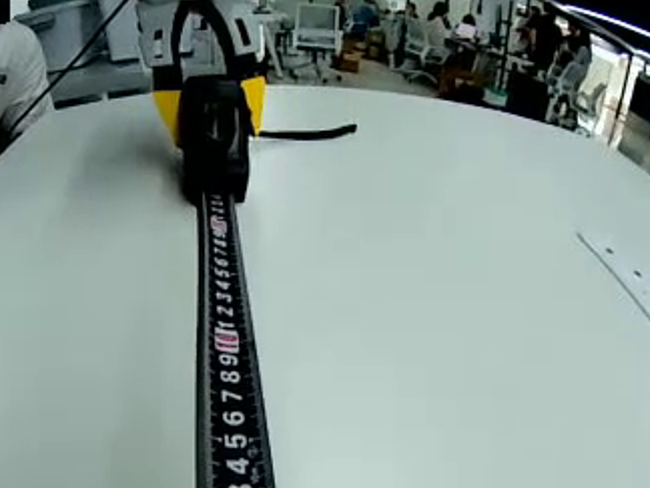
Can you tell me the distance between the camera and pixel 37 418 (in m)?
0.133

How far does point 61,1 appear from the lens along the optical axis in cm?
100.6

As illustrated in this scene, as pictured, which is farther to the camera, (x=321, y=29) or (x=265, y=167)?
(x=321, y=29)

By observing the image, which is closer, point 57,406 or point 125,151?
point 57,406

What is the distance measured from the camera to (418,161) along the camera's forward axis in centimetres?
41.7

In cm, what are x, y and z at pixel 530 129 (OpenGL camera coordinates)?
(38.3, 22.8, -70.5)

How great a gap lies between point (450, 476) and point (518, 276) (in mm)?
166

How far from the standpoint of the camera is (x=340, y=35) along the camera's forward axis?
152.57 inches

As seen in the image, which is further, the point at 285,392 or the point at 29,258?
the point at 29,258

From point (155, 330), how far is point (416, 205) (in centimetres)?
22.1

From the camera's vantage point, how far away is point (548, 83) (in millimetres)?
4411

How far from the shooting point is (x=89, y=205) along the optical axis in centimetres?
28.6

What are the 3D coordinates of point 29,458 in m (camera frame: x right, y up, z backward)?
(-0.112, -0.078, -0.117)

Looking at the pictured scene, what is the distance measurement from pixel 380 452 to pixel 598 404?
0.443ft

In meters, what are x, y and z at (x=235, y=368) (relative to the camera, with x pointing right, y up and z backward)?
(-0.036, -0.050, -0.162)

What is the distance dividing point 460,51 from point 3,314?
5.194 meters

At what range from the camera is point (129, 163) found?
355mm

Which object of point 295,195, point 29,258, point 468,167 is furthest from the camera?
point 468,167

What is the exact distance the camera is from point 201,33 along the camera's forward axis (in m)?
1.180

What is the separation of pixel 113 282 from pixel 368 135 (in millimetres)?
335

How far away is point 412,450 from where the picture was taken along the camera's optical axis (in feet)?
0.493

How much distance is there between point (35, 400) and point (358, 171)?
0.996 feet

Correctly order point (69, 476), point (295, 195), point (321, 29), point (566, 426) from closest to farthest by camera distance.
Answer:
point (69, 476)
point (566, 426)
point (295, 195)
point (321, 29)
